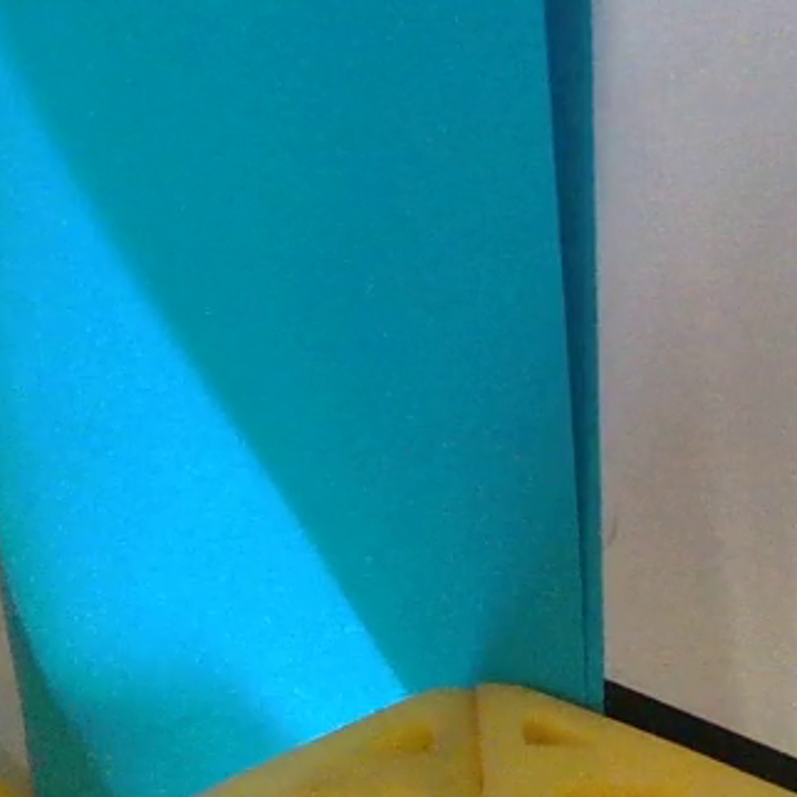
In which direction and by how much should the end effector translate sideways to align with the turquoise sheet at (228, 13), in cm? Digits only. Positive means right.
-2.1
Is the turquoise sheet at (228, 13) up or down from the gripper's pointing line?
up
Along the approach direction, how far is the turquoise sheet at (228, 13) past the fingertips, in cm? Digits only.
1.7
